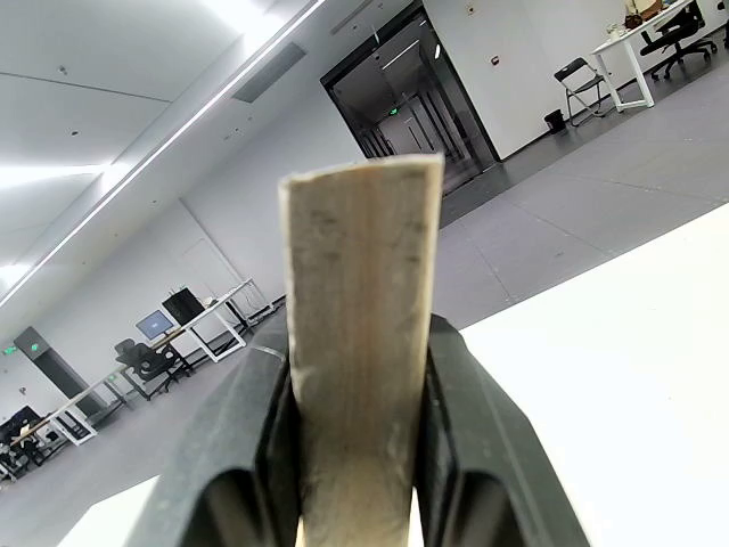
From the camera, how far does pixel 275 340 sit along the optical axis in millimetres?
72

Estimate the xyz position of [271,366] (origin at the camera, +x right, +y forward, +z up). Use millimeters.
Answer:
(-17, 66, -14)

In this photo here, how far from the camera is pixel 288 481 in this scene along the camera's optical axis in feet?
0.208

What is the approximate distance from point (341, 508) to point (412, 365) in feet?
0.114

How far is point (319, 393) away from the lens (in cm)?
6.3

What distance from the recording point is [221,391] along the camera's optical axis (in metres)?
0.062

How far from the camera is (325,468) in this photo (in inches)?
2.67

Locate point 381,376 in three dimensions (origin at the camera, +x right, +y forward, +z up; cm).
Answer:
(0.3, 6.2, -1.5)

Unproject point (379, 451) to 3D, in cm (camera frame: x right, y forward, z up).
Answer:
(0.3, 6.7, -3.1)

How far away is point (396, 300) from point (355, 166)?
0.023 meters

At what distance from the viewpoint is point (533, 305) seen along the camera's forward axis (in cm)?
39.3

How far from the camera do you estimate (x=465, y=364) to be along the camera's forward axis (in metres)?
0.067

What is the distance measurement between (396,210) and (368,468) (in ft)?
0.162

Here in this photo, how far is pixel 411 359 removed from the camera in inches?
2.43

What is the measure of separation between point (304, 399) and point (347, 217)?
0.034m

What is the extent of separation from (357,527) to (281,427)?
3.1 cm

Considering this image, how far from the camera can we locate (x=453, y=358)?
6.8 cm
